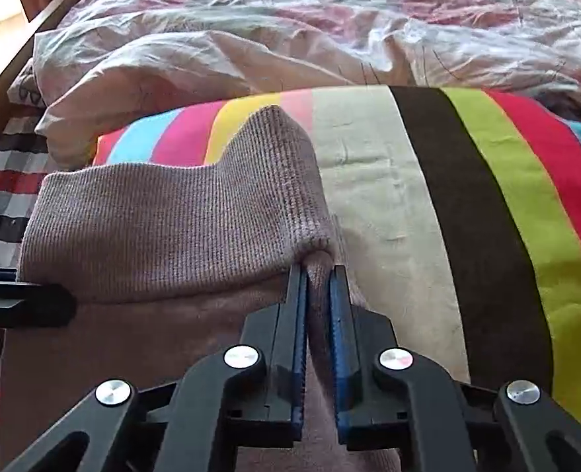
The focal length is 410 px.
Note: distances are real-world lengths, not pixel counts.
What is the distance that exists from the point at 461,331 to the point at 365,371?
0.11 metres

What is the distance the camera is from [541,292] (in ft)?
0.58

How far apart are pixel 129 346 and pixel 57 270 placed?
4.2 centimetres

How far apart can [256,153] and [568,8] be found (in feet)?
3.08

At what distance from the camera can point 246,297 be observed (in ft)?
0.46

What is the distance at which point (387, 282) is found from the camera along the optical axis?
192 mm

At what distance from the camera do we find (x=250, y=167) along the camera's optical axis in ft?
0.50

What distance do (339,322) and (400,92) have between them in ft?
0.81

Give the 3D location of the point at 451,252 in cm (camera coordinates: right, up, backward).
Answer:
(8.1, -1.0, -19.4)

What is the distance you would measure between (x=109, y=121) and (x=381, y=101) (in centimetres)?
38.8

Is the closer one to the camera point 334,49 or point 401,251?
point 401,251

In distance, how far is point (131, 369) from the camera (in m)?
0.15

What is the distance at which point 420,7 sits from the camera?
65.4 centimetres

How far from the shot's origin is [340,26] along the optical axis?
52.1 cm

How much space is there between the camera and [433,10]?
0.64 m

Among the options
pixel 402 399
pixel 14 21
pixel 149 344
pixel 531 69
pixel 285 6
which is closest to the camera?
pixel 402 399

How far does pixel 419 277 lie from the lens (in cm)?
18.9

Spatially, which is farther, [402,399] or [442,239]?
[442,239]

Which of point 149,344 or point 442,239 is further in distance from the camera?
point 442,239

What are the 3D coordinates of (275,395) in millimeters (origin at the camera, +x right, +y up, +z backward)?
(-3, -31, -74)

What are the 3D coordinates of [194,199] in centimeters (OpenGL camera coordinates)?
(-3.9, 1.4, -16.3)

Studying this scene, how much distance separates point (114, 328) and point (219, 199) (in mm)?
68

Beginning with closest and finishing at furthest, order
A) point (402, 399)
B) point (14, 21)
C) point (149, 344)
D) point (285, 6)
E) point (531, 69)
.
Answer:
point (402, 399) < point (149, 344) < point (531, 69) < point (285, 6) < point (14, 21)
